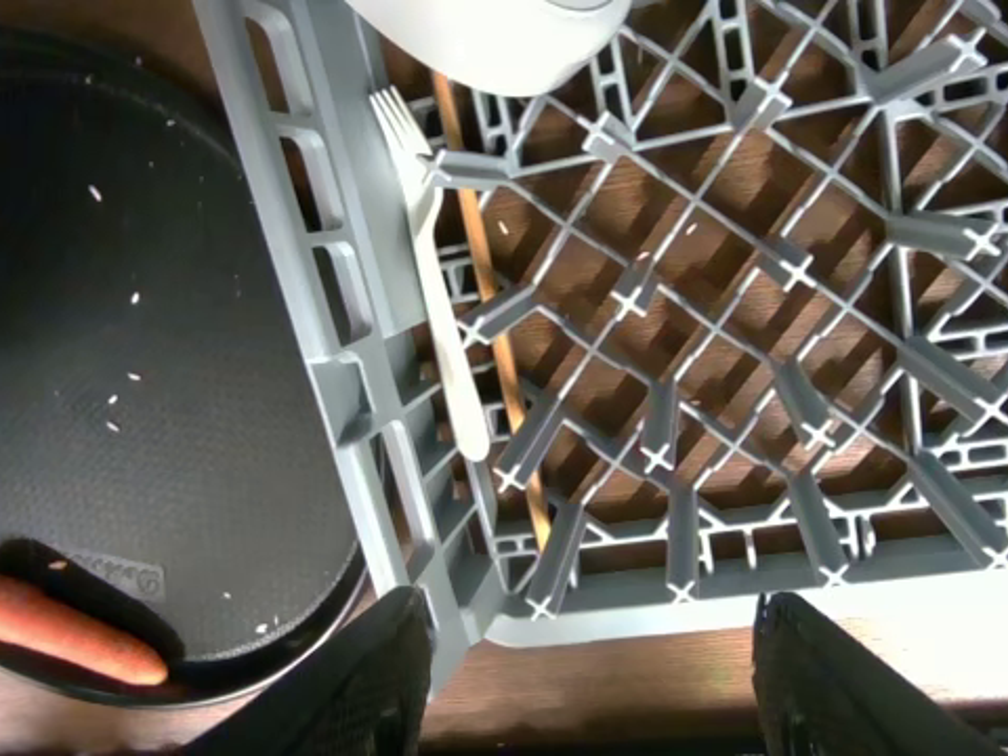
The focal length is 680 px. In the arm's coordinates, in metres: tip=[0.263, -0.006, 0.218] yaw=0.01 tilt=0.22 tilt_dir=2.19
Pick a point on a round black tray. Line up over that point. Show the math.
Round black tray: at (148, 500)
Spot straight below the gripper: (656, 332)
Error right in the picture ≈ -0.276 m
Error up in the picture ≈ -0.102 m
Picture right, in the arm's axes = (cos(yaw), sin(yaw)) = (cos(0.01), sin(0.01)) = (1.000, 0.010)
Picture up, in the arm's axes = (-sin(yaw), cos(yaw)) = (-0.010, 1.000)
Move = error right · picture right + error up · picture up = -0.276 · (1.000, 0.010) + (-0.102) · (-0.010, 1.000) = (-0.275, -0.105) m
New position = tip + move = (0.263, -0.006) + (-0.275, -0.105) = (-0.012, -0.111) m
Length of the move = √((-0.275)² + (-0.105)²) = 0.294 m
Already lined up (within 0.02 m)? 0.294 ≥ 0.02, so no
